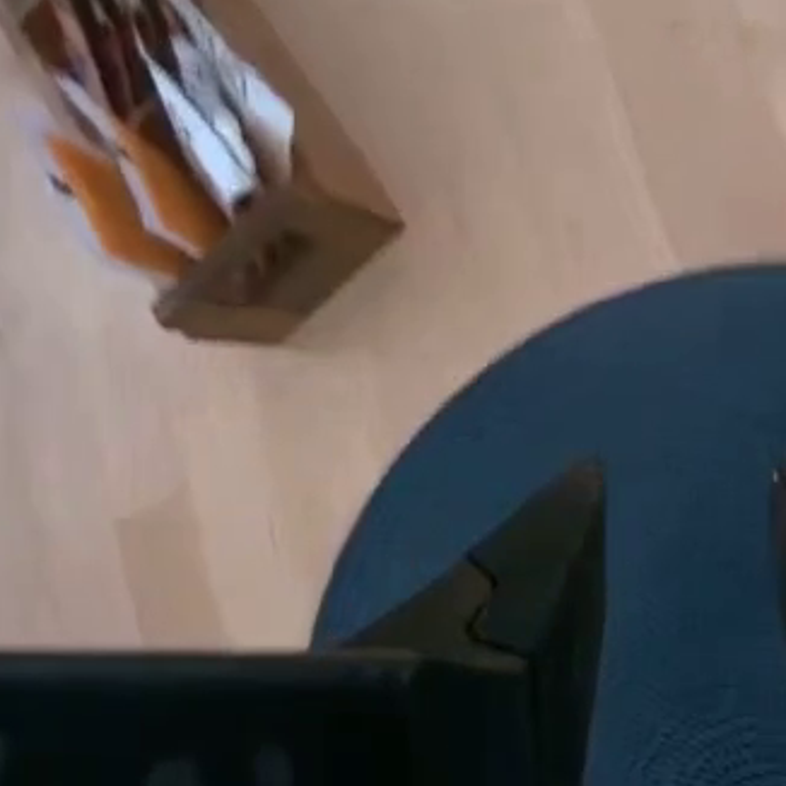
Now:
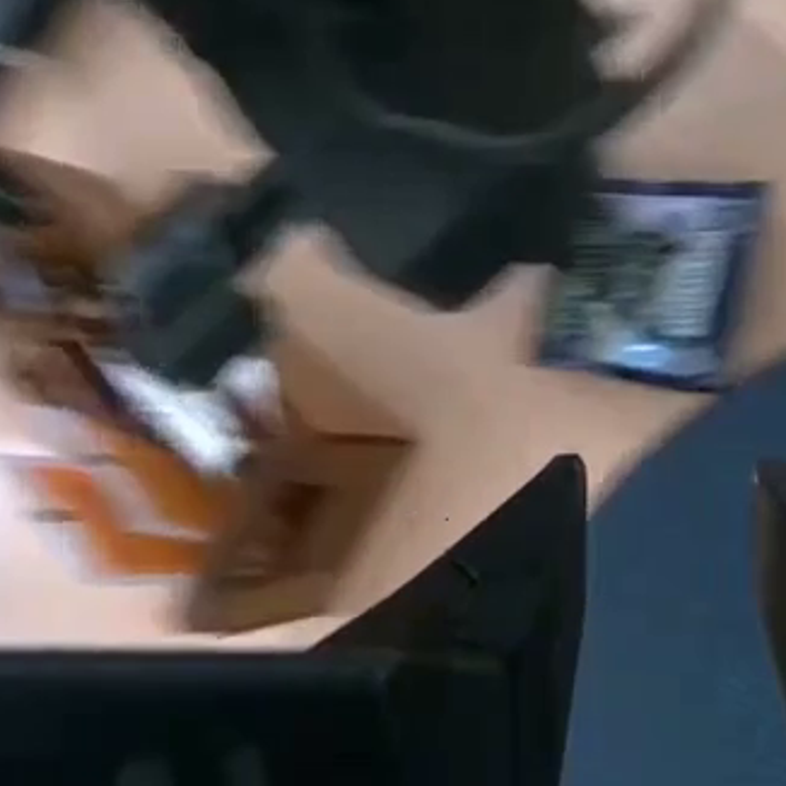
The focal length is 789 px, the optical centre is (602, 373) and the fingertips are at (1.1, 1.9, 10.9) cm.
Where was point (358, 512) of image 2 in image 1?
[335, 274]
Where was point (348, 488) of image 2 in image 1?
[331, 248]
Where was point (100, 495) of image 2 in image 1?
[106, 183]
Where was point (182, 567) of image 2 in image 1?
[163, 267]
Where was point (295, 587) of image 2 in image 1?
[264, 317]
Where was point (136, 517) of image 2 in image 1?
[136, 214]
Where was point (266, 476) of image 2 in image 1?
[262, 217]
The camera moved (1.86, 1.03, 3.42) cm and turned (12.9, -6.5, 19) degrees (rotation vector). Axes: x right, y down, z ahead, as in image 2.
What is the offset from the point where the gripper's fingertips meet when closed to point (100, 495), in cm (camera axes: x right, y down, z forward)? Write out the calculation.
Same point in image 1: (106, 183)
Lens distortion: small
With the camera's turn undone = (106, 183) rotated by (-12.9, 6.5, -19) degrees = (221, 512)
Shift in x = 221 − 100 = 121 px
Pixels from centre = 221 − 602 = -381 px
Depth = (focal length × move right − pixels from centre × move ahead) / shift = (789 × 1.86 − (-381) × 3.42) / 121 = (1467.54 − (-1303.02)) / 121 = 2770.56 / 121 = 22.9 cm
Right of the camera ≈ -14.8 cm
Down from the camera ≈ 3.6 cm
Offset = (right, down, depth) − fingertips = (-14.8, 3.6, 22.9) − (1.1, 1.9, 10.9) = (-15.9, 1.7, 12.0) cm
Is that point where the fingertips would close? no
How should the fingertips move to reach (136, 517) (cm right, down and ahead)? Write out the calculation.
Same point in image 1: (136, 214)
Lens distortion: small
With the camera's turn undone = (136, 214) rotated by (-12.9, 6.5, -19) degrees = (252, 531)
Shift in x = 252 − 136 = 116 px
Pixels from centre = 252 − 602 = -350 px
Depth = (focal length × move right − pixels from centre × move ahead) / shift = (789 × 1.86 − (-350) × 3.42) / 116 = (1467.54 − (-1197)) / 116 = 2664.54 / 116 = 23.0 cm
Right of the camera ≈ -13.8 cm
Down from the camera ≈ 4.2 cm
Offset = (right, down, depth) − fingertips = (-13.8, 4.2, 23.0) − (1.1, 1.9, 10.9) = (-14.9, 2.3, 12.1) cm
Is that point where the fingertips would close? no
